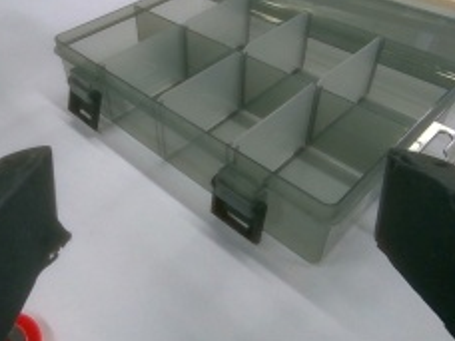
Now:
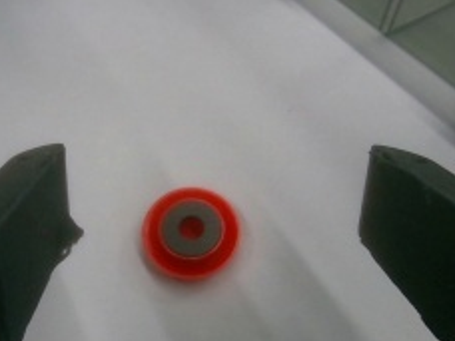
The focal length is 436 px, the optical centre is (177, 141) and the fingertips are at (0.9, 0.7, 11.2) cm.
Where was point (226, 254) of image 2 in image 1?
out of view
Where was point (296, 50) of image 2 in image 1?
[100, 182]
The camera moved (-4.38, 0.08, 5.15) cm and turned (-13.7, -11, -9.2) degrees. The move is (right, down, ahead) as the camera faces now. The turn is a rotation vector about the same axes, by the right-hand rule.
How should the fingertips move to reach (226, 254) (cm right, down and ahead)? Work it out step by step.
Match in image 1: out of view, so can't triangulate
Depth by eye ~ 12.4 cm
Right of the camera = (x - centre x) * depth / focal length = (226 - 177) * 12.4 / 436 = 1.4 cm
Down from the camera = (y - centre y) * depth / focal length = (254 - 141) * 12.4 / 436 = 3.2 cm
Offset = (right, down, depth) - fingertips = (1.4, 3.2, 12.4) - (0.9, 0.7, 11.2) = (0.5, 2.5, 1.2) cm
Would the fingertips close on that exact spot? no
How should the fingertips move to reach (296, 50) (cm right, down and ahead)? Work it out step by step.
Match in image 1: (100, 182)
Lens distortion: small
With the camera's turn undone = (100, 182) rotated by (13.7, 11, 9.2) degrees = (187, 71)
Disparity in x = 187 - 296 = -109 px
Pixels from centre = 187 - 177 = 10 px
Depth = (focal length * move right - pixels from centre * move ahead) / disparity = (436 * (-4.38) - 10 * 5.15) / (-109) = (-1909.68 - 51.5) / (-109) = -1961.18 / (-109) = 18.0 cm
Right of the camera = (x - centre x) * depth / focal length = (296 - 177) * 18.0 / 436 = 4.9 cm
Down from the camera = (y - centre y) * depth / focal length = (50 - 141) * 18.0 / 436 = -3.8 cm
Offset = (right, down, depth) - fingertips = (4.9, -3.8, 18.0) - (0.9, 0.7, 11.2) = (4.0, -4.5, 6.8) cm
Would the fingertips close on that exact spot? no
